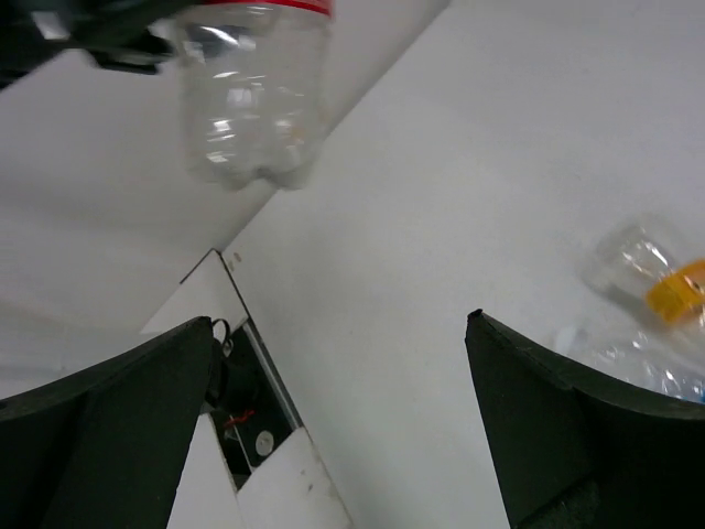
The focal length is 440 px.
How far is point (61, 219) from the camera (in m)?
0.646
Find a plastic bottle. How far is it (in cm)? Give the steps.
Position in the image: (250, 55)
Opposite edges: (183, 94), (321, 94)
Apparent size = 321 − 183 = 138 px
Physical size ≈ 5.4 cm
Depth = focal length × physical size / apparent size = 440 × 5.4 / 138 = 17.2 cm
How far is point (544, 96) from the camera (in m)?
0.527
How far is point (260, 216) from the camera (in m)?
0.761
